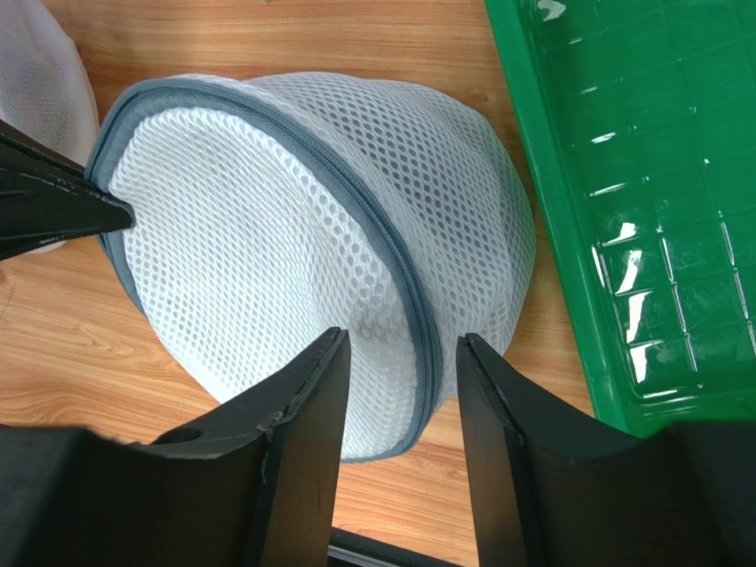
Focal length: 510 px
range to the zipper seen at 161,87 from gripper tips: 110 mm
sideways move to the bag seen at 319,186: left 24 mm
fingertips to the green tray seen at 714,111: 195 mm
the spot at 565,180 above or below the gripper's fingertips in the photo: above
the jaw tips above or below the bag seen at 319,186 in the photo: below
